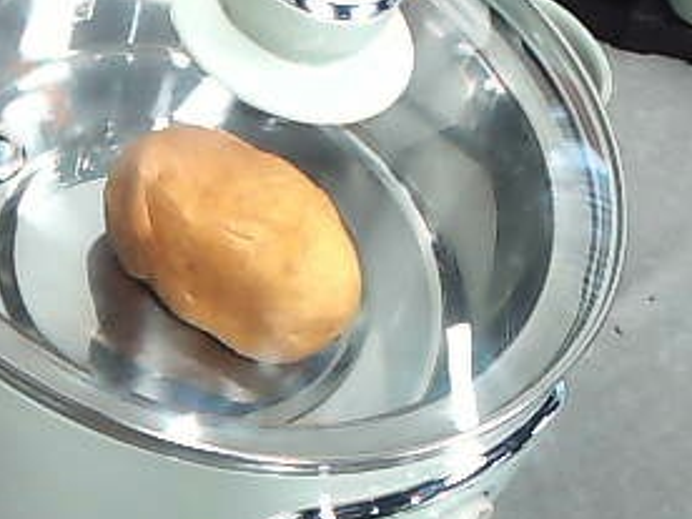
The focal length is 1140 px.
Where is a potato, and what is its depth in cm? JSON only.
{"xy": [219, 224], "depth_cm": 35.5}
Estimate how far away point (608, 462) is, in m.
0.483
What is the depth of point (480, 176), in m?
0.433
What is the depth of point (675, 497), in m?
0.484
